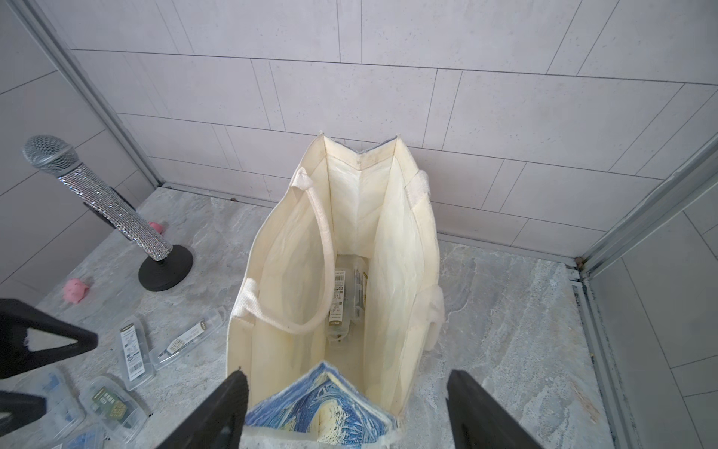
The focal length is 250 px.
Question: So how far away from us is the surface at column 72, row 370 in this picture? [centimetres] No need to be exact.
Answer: I'd say 47 centimetres.

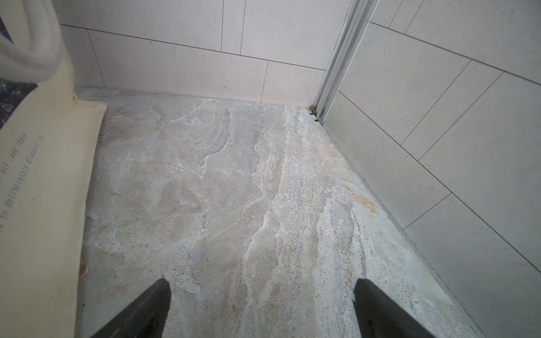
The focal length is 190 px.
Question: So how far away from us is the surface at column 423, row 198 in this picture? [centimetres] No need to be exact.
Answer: I'd say 28 centimetres.

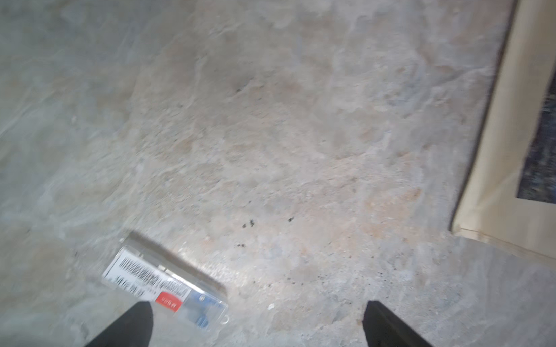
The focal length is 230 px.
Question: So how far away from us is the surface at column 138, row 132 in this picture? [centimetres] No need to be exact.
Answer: I'd say 20 centimetres.

